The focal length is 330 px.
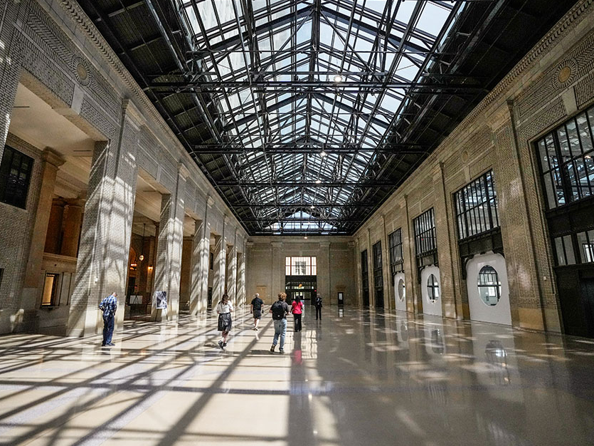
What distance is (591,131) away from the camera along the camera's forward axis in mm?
10671

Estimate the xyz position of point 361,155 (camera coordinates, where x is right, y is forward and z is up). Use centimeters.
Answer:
(461, 2412, 485)

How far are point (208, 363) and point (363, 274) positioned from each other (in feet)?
116

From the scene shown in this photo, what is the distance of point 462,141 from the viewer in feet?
59.0

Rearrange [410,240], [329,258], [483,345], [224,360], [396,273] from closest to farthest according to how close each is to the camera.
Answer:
[224,360] < [483,345] < [410,240] < [396,273] < [329,258]

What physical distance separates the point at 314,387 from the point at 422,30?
13.2 meters

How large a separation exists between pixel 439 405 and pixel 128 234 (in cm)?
1324

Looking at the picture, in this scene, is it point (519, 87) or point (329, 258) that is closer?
point (519, 87)

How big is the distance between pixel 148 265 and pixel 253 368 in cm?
2973

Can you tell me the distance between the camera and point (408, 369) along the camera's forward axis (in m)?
6.73

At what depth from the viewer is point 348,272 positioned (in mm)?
45016

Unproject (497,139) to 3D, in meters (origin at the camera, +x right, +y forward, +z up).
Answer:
(9.02, 15.10, 3.73)

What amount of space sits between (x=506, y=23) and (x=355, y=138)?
969cm

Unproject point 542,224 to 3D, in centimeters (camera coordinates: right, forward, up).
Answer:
(912, 1248, -7)

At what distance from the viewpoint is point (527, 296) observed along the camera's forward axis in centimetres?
1314

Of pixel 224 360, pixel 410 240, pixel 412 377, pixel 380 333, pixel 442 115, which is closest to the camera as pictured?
pixel 412 377

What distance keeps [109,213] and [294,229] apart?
33.2 meters

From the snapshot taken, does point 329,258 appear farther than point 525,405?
Yes

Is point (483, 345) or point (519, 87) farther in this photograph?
point (519, 87)

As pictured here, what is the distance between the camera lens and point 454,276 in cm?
1902

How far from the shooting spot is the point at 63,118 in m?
12.1

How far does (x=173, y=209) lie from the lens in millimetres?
18789

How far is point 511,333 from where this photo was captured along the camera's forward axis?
478 inches
